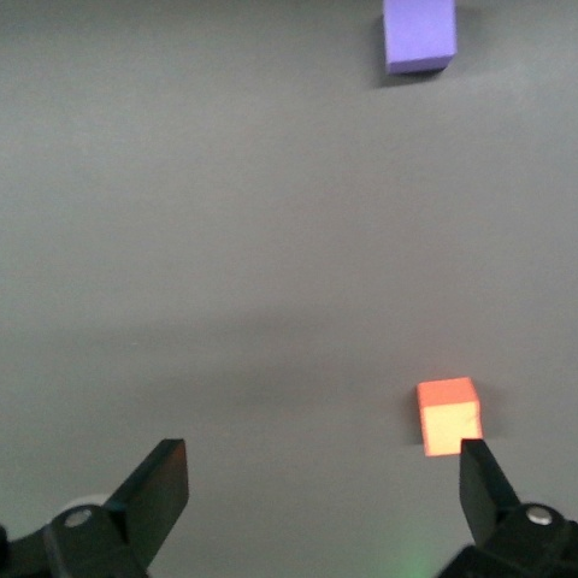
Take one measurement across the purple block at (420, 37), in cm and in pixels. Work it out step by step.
Real size ≈ 6.6 cm
Edges: (384, 37), (456, 37)
Apparent size = 456 − 384 = 72 px
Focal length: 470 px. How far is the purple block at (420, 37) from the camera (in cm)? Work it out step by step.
Distance = focal length × real size / apparent size = 470 × 6.6 / 72 = 43.1 cm
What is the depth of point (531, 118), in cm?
48.9
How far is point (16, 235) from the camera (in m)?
0.563
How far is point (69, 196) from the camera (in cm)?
54.6
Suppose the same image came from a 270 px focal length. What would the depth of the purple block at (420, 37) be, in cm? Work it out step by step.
Distance = focal length × real size / apparent size = 270 × 6.6 / 72 = 24.8 cm
